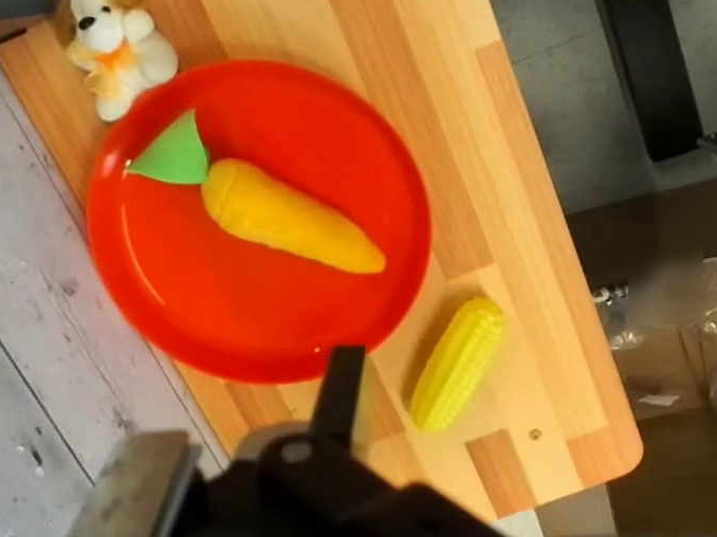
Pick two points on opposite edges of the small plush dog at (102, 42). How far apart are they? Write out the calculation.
Real span ≈ 4.4 cm
Edges: (70, 60), (152, 16)
Span in pixels = √((152 - 70)² + (60 - 16)²) = 93 px
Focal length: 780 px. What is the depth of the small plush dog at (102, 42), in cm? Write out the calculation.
Depth = focal length · real span / span in pixels = 780 · 4.4 / 93 = 36.9 cm
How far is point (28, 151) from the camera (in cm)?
39.9
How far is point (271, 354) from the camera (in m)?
0.457
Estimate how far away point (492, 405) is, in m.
0.485
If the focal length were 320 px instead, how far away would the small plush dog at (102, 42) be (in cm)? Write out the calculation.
Depth = focal length · real span / span in pixels = 320 · 4.4 / 93 = 15.1 cm
